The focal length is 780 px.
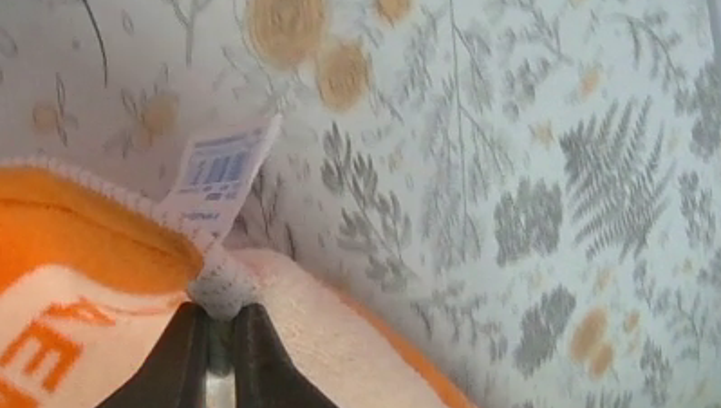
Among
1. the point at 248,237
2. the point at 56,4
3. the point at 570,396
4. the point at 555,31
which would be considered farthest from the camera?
the point at 570,396

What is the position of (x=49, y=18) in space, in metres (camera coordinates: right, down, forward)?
(-0.099, -0.059, 0.235)

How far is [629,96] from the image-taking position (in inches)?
19.50

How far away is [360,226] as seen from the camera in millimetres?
369

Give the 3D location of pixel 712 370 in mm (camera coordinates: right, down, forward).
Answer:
(312, 151, 754)

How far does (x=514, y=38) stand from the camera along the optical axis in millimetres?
402

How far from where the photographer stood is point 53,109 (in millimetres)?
245

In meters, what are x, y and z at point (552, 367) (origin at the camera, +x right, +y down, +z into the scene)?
(0.125, 0.110, 0.545)

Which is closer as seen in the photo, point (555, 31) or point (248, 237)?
point (248, 237)

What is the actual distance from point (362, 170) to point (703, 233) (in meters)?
0.382

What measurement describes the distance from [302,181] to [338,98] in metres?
0.038

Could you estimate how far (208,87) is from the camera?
0.285 m

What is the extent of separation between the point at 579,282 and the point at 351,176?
9.34 inches

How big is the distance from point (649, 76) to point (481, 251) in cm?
16.0

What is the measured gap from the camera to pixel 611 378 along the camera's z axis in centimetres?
61.5

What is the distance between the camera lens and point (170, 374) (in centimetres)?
10.2

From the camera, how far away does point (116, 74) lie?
0.258 m

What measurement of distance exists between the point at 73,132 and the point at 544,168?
28.6 cm

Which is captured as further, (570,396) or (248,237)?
(570,396)

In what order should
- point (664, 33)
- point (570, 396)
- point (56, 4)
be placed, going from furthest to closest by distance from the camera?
point (570, 396) → point (664, 33) → point (56, 4)

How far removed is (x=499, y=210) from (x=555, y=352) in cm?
14.8

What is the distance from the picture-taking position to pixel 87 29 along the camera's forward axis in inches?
9.64
